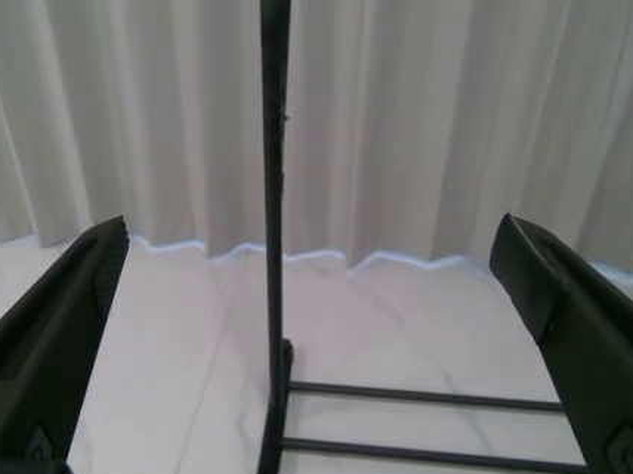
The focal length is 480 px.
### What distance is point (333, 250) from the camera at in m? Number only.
1.46

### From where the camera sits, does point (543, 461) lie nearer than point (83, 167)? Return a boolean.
True

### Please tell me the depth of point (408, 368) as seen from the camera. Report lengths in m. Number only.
1.09

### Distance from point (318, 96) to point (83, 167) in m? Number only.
0.68

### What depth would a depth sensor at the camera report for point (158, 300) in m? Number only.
1.23

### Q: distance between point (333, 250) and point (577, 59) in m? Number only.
0.77

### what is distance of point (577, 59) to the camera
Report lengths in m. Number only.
1.17

